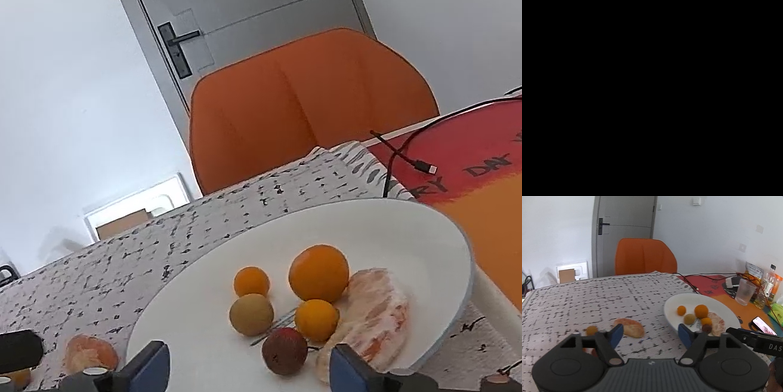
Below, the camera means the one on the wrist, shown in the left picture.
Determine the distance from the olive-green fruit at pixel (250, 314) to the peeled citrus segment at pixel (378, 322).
~3.4 in

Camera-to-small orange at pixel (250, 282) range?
~12.0 in

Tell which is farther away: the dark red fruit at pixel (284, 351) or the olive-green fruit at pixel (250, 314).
The olive-green fruit

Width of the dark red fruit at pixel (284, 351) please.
~1.0 in

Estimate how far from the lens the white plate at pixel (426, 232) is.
~9.9 in

